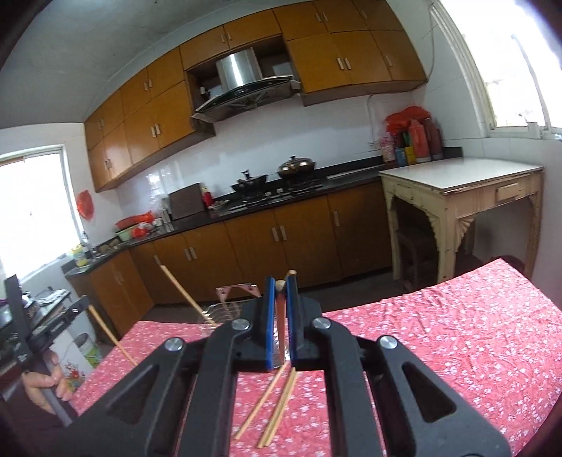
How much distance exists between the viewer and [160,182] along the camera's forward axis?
2.110 meters

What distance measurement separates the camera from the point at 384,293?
132.6cm

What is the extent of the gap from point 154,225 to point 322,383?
2377 millimetres

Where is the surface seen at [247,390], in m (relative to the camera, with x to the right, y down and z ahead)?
(-0.061, 0.300, 0.317)

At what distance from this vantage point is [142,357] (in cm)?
43.1

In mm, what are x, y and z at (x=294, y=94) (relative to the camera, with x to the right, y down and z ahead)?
(128, -1207, 1667)

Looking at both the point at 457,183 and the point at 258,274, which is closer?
the point at 457,183

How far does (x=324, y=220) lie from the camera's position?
57.01 inches

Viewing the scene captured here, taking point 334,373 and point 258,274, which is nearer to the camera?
point 334,373

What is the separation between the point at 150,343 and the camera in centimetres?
48.7

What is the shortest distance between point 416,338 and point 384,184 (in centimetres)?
115.0

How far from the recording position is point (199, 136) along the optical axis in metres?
1.710

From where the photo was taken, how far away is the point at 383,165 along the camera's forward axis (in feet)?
5.579

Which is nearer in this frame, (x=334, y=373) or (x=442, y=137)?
(x=334, y=373)

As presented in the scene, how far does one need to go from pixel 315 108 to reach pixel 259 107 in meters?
0.515

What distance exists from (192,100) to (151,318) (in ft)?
6.673

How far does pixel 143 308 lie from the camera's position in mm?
1747
